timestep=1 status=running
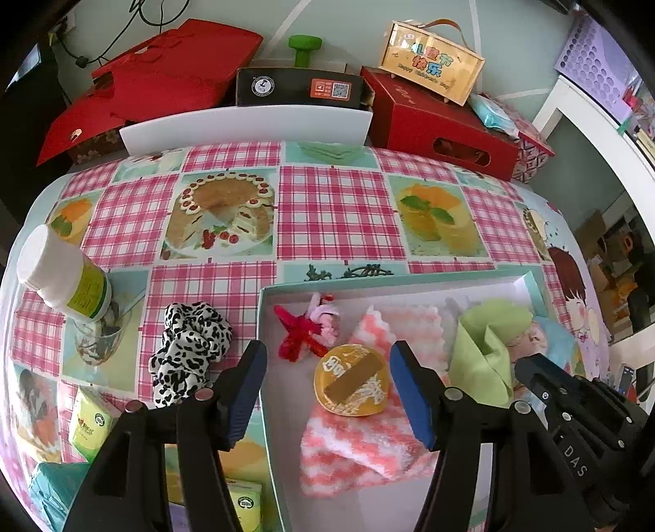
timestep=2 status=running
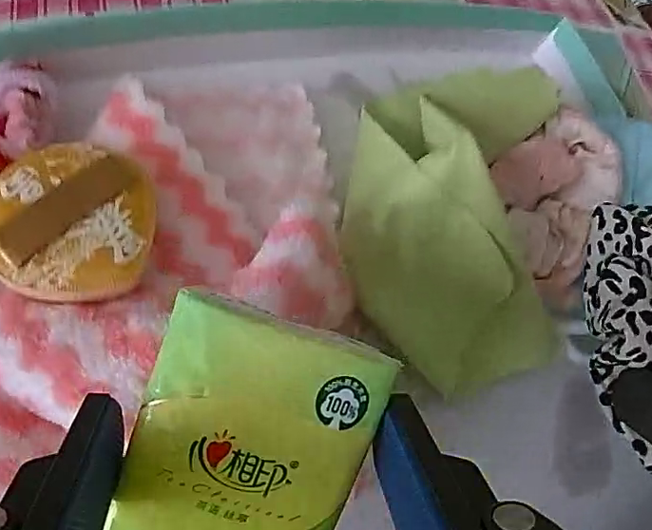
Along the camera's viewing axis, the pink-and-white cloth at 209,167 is 0.187 m out.
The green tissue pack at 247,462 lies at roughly 0.107 m from the camera.
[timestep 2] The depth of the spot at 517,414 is 0.199 m.
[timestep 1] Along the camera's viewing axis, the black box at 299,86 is 0.267 m out.
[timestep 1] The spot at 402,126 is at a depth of 0.349 m.
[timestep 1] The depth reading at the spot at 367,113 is 0.302 m.
